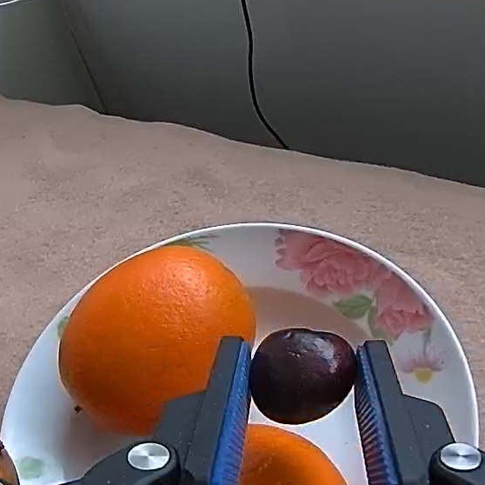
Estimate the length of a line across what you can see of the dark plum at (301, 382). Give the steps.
Physical size ≈ 2.2 cm
Edges: (298, 425), (307, 329)
Size in the image = √((307 - 298)² + (425 - 329)²) = 96 px
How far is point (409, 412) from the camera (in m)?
0.092
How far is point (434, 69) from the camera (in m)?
0.373
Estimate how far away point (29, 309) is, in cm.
26.0
